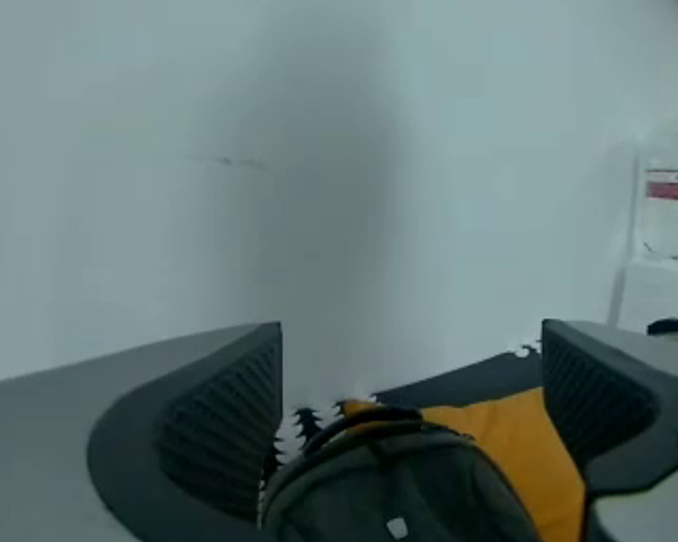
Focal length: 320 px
The depth of the surface at [513, 149] is 55.7 centimeters.
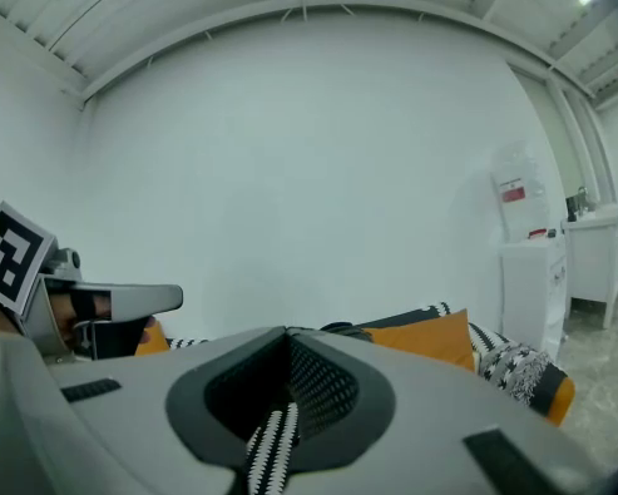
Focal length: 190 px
The depth of the surface at [188, 281] is 84.5 centimeters.
